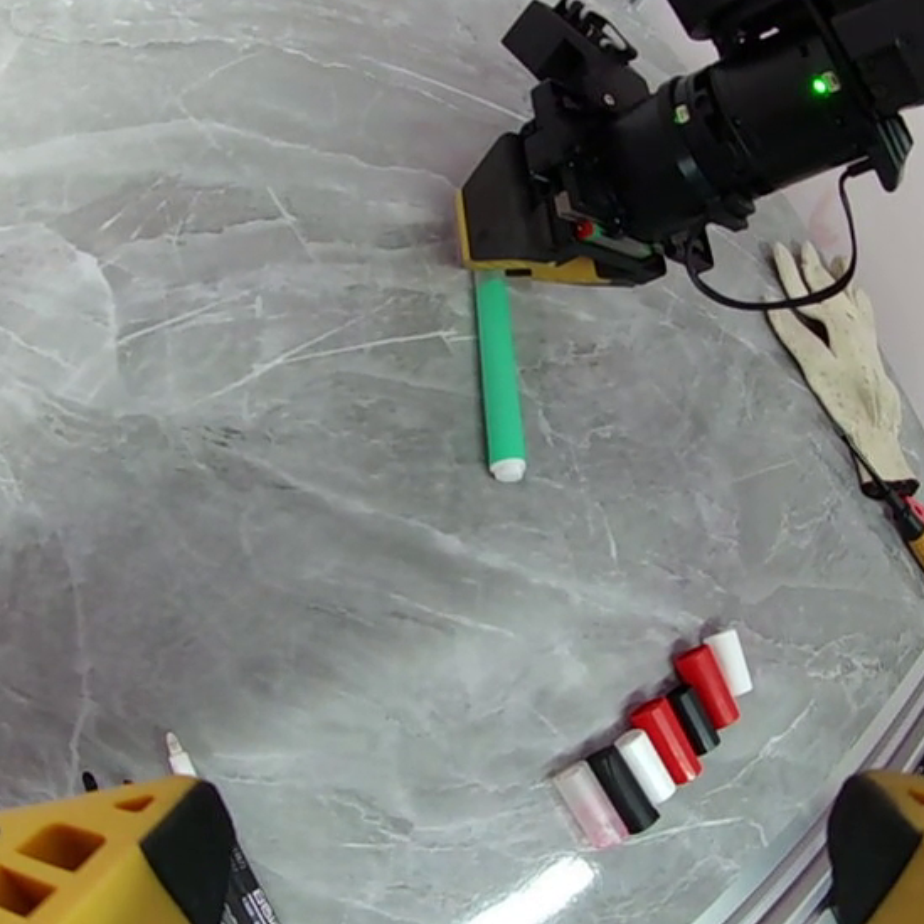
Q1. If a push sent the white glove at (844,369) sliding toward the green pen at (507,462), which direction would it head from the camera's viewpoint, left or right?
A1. left

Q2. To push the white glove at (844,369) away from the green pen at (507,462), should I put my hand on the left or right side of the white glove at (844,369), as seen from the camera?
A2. left

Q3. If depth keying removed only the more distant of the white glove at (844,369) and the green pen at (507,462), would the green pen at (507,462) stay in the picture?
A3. yes

